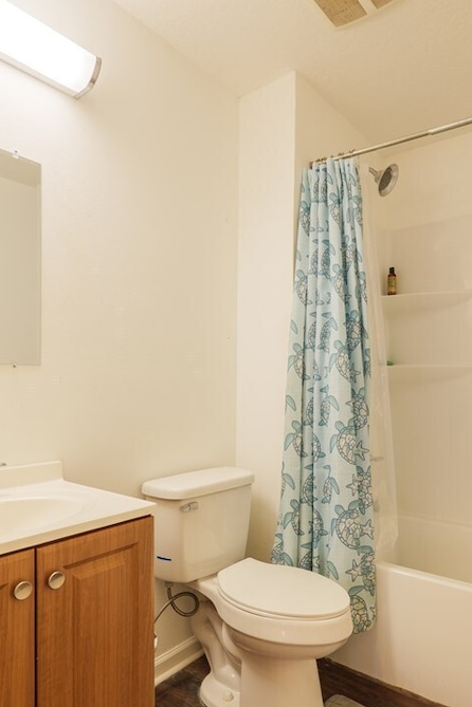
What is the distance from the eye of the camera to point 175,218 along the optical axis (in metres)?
1.94

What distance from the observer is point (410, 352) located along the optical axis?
2.64m

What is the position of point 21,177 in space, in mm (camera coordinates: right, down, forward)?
(-610, -499, 1473)

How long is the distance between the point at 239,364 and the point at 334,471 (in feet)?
2.21

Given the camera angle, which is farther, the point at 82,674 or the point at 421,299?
the point at 421,299

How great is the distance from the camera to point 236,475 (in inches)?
72.8

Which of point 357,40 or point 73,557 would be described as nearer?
point 73,557

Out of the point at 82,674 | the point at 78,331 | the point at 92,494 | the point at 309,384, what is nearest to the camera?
the point at 82,674

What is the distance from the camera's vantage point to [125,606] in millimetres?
1106

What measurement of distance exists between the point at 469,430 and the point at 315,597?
4.53 ft

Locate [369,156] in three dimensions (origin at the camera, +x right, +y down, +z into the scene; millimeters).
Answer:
(727, -1051, 2667)

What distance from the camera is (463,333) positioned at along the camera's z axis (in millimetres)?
2462

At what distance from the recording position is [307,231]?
2.00 metres

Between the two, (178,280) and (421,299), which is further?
(421,299)

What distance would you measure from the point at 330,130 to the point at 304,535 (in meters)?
1.81

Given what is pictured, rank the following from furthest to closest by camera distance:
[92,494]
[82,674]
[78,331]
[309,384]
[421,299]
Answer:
[421,299], [309,384], [78,331], [92,494], [82,674]

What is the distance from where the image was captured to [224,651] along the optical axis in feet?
5.45

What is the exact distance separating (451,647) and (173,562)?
1.02 meters

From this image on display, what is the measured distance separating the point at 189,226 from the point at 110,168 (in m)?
0.39

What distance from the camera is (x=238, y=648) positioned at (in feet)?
5.00

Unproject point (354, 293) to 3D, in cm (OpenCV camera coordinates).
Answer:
(47, -23, 190)

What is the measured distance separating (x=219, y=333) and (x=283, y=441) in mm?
536

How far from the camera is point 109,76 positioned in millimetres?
1738
